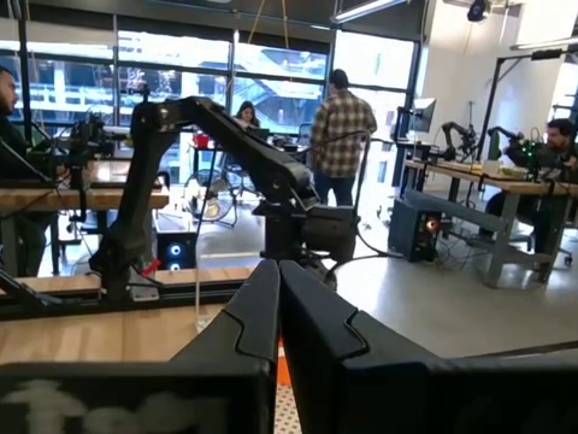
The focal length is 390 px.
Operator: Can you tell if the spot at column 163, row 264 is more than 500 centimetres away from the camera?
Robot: No
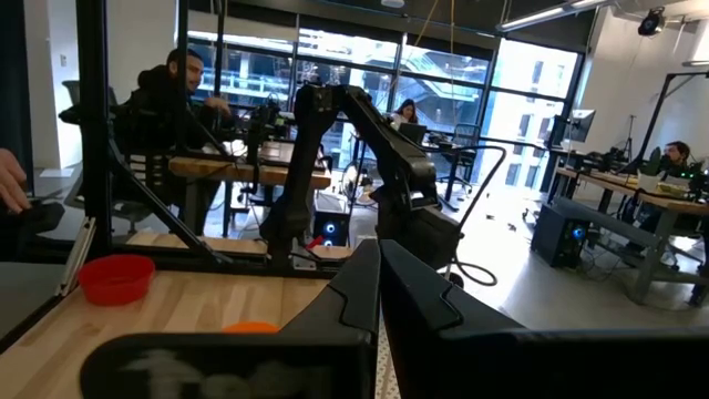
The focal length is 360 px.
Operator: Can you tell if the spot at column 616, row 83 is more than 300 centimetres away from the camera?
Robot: Yes
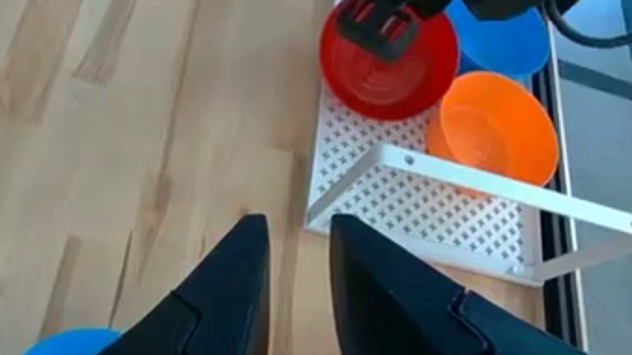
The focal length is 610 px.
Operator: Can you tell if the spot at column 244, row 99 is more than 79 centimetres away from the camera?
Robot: No
